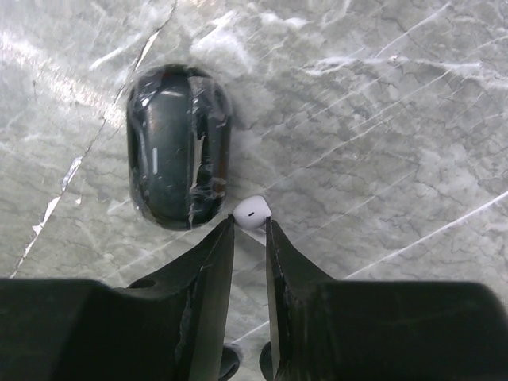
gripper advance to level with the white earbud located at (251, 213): 0.2 inches
